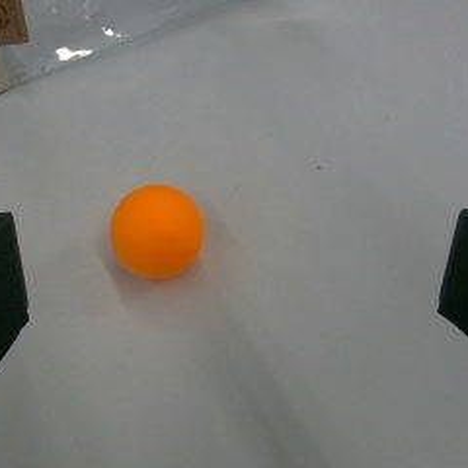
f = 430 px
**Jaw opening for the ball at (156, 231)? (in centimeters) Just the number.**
3.9

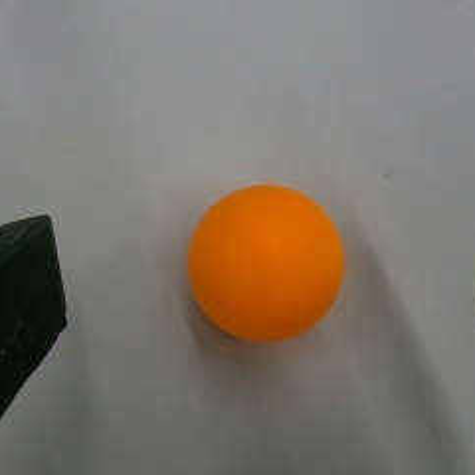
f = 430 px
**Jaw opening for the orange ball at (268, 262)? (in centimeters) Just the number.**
3.9

